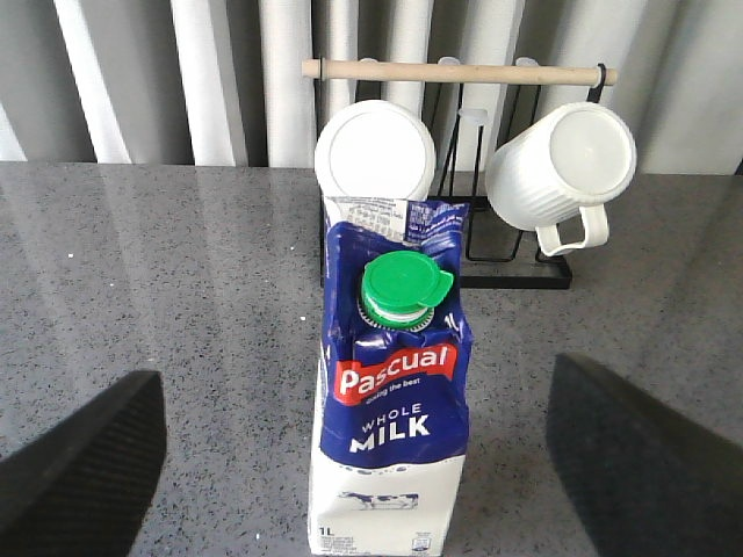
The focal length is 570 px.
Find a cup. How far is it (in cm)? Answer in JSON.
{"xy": [571, 163], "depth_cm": 40.4}
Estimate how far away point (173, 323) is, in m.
0.451
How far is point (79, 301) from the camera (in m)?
0.466
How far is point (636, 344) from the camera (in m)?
0.463
